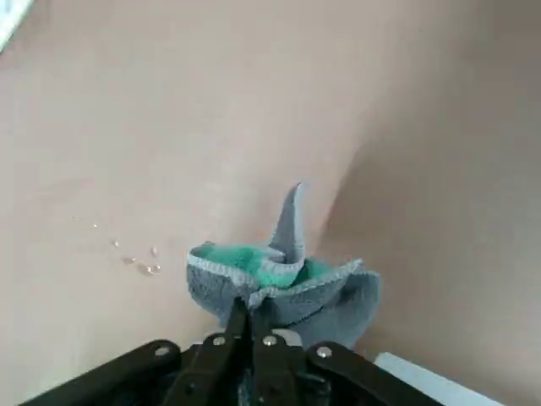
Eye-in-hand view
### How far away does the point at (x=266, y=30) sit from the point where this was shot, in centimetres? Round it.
36 centimetres

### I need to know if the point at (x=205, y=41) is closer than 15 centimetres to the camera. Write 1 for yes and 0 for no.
0

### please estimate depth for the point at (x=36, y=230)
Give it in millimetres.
506 millimetres

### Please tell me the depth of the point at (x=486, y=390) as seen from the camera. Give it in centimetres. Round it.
40 centimetres

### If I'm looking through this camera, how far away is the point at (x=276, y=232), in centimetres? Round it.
20 centimetres

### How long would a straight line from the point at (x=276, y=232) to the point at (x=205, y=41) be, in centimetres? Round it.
28 centimetres

